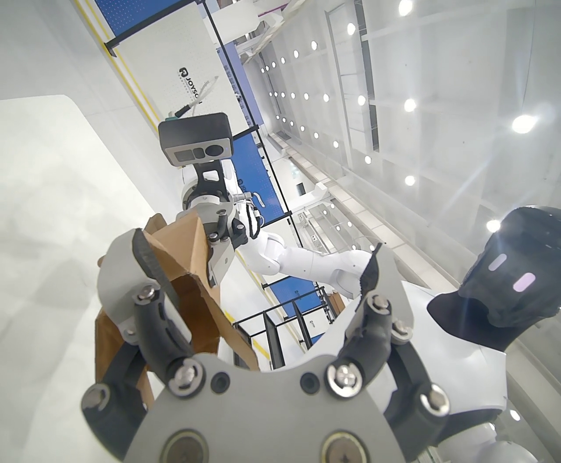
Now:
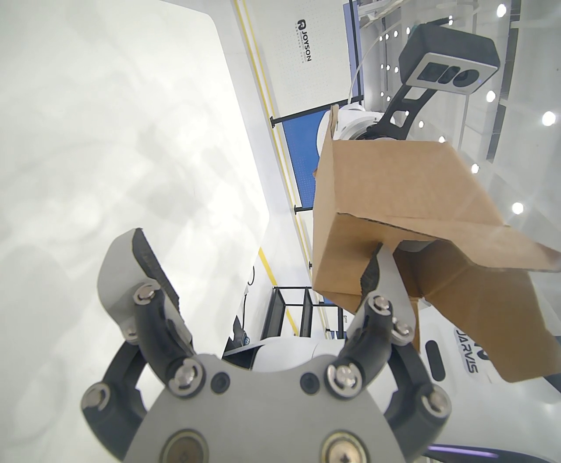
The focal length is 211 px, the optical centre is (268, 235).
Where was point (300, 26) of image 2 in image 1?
[183, 74]
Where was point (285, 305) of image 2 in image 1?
[250, 336]
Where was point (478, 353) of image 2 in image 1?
hidden
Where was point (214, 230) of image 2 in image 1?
hidden
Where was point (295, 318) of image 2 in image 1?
[264, 345]
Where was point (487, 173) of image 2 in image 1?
[378, 160]
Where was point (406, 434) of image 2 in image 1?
on the gripper
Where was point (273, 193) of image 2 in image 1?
hidden
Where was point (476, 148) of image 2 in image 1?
[363, 144]
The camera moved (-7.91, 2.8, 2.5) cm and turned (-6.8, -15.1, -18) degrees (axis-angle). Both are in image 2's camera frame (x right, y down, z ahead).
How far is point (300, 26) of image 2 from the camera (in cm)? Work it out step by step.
In image 1: (183, 74)
Lens distortion: too large to triangulate
Depth by eye ≈ 216.5 cm
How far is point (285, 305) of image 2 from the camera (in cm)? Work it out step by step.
In image 1: (250, 336)
Lens distortion: small
Without the rotation = (250, 336) rotated by (6.8, 15.1, 18) degrees = (279, 305)
Shift in x = 279 - 285 = -6 px, too small to triangulate
Depth by eye ≈ 259.3 cm
